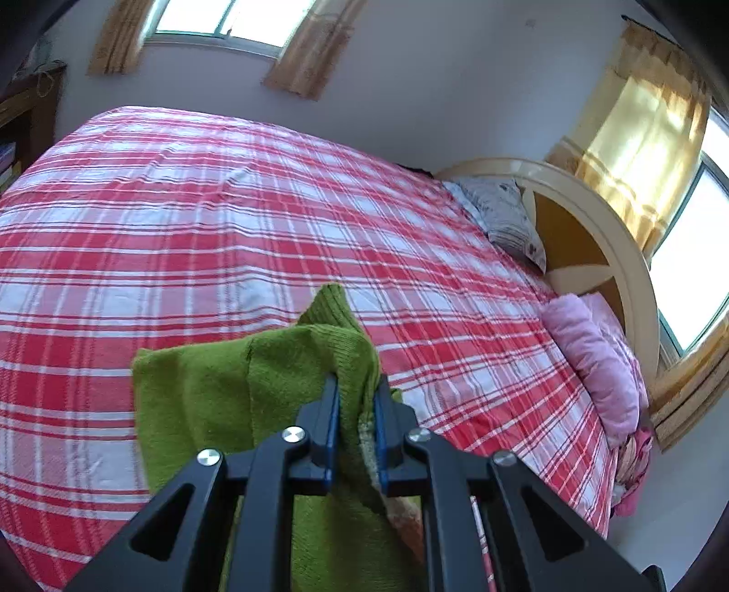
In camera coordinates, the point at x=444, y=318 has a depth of 450 mm.
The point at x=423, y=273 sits 523 mm from the camera.
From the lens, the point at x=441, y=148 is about 1663 mm away.
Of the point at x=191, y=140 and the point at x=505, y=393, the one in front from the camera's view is the point at x=505, y=393.
